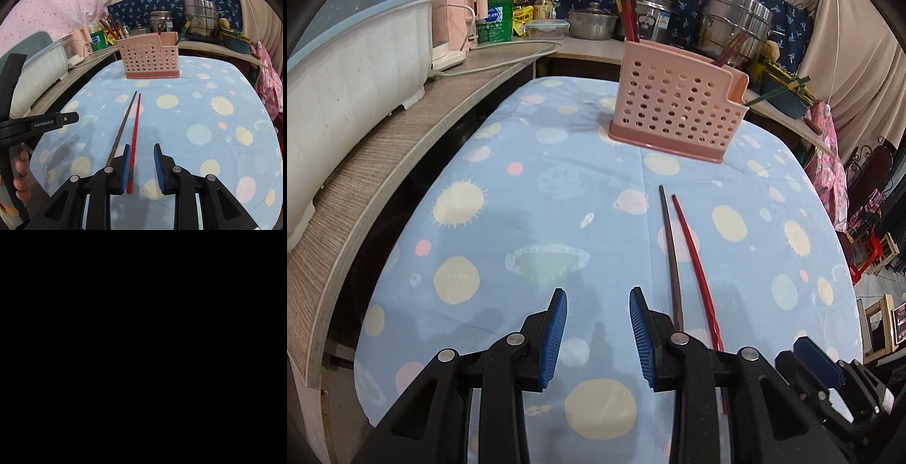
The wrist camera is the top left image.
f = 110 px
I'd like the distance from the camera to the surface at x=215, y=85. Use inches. 11.1 inches
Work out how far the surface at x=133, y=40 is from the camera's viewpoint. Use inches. 11.1 inches
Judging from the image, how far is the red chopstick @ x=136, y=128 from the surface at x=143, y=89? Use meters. 0.136 meters
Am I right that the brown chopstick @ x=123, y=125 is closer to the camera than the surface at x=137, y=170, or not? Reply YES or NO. NO
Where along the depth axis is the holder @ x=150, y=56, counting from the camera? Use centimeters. 31.1 centimeters
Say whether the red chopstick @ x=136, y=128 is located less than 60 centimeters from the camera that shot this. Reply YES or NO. YES
